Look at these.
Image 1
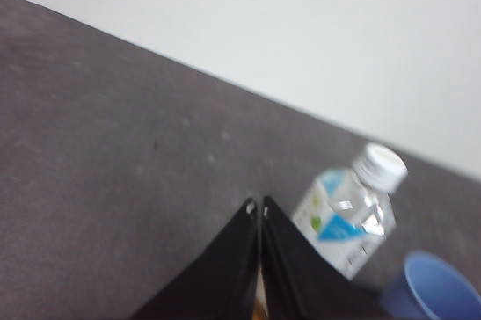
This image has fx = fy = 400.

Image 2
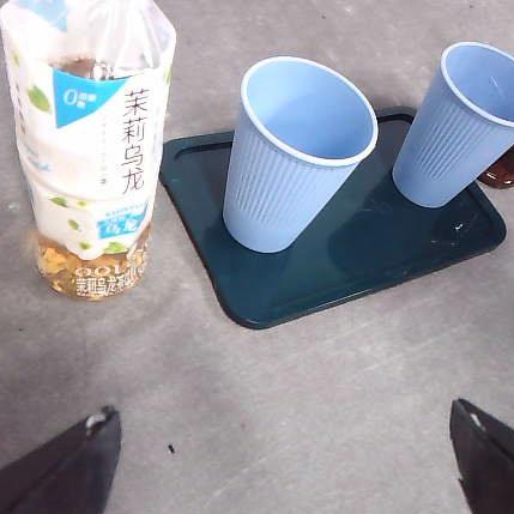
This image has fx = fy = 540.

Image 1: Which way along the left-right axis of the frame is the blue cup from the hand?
right
